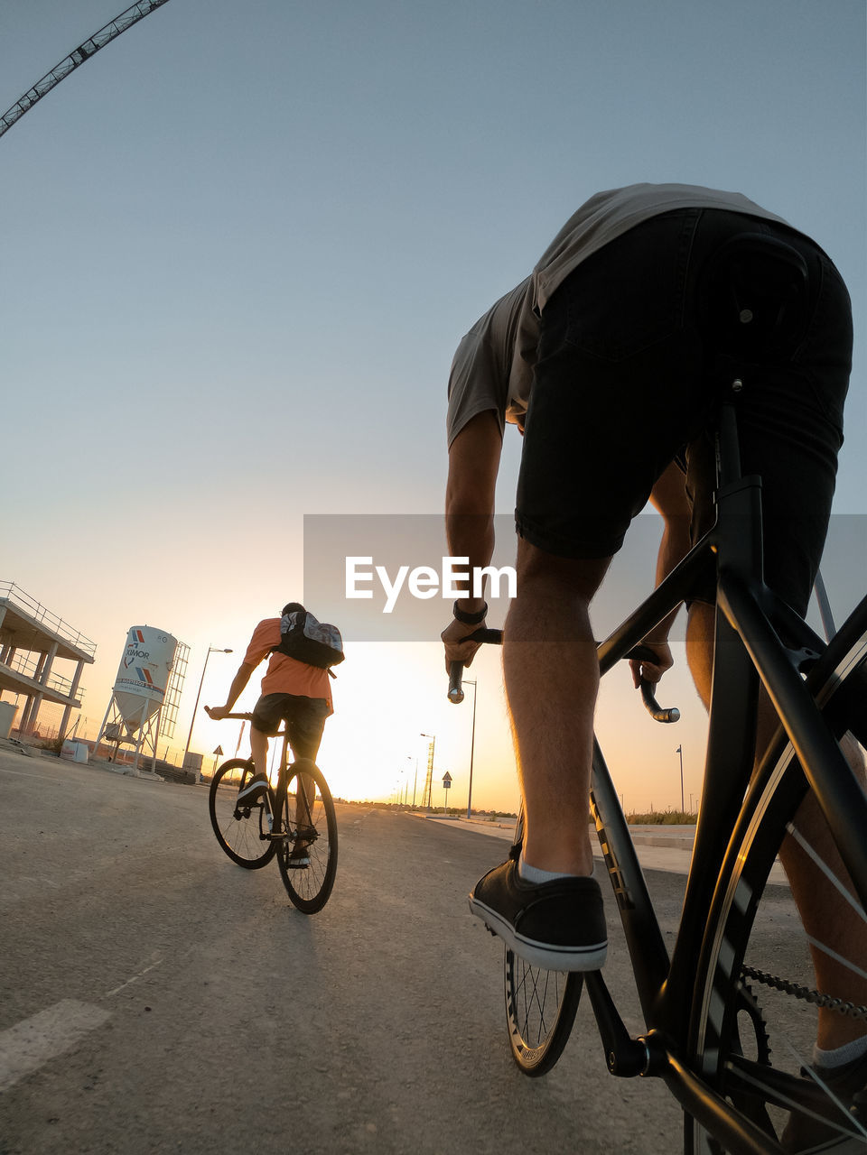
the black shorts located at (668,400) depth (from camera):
983 mm
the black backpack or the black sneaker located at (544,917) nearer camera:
The black sneaker
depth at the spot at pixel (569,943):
907 mm
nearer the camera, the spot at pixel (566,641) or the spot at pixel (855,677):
The spot at pixel (855,677)
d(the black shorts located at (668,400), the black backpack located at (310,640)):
2315 mm
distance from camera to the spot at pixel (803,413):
1021 mm
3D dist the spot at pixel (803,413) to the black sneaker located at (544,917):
733 mm
